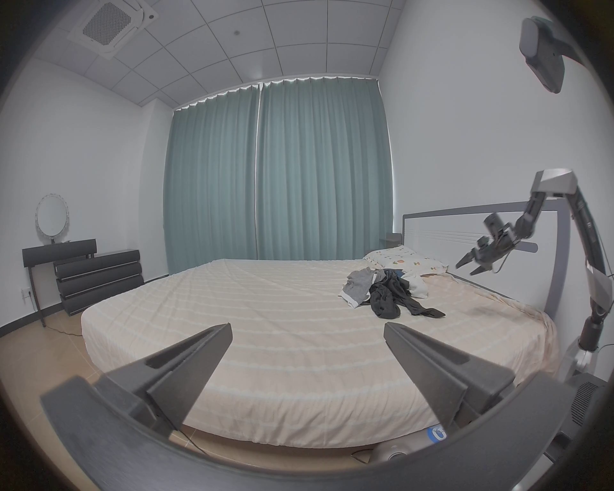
Q1. How far is point (231, 218) from where the picture was taken?
[A] 26.9 feet [B] 53.8 feet [C] 6.7 feet [D] 13.4 feet
A1. [C]

Q2. Which has the lower depth value, point (388, 140) or point (187, 256)?
[A] point (388, 140) [B] point (187, 256)
A2. [A]

Q3. Of point (327, 228) and point (282, 332), which lies nearer to the camera?
[A] point (327, 228) [B] point (282, 332)
A3. [B]

Q4. Which one is farther, camera-wise: point (398, 155) or point (407, 250)?
[A] point (407, 250) [B] point (398, 155)
A4. [B]

